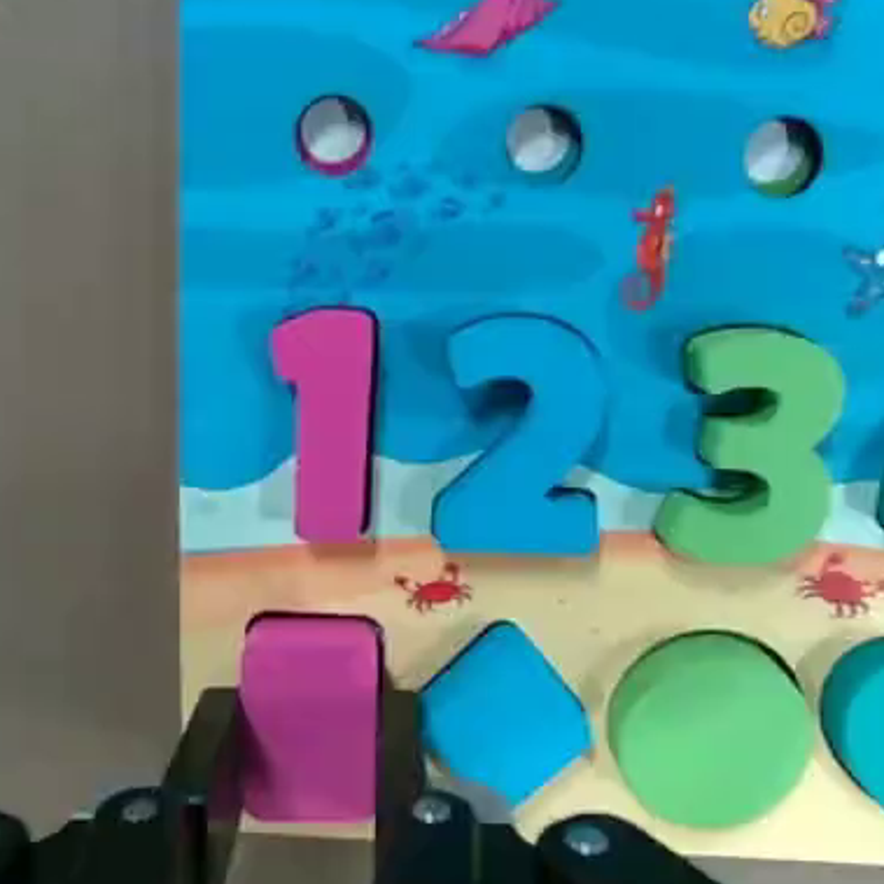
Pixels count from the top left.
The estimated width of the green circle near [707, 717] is 32 millimetres.
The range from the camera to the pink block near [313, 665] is 144 millimetres.
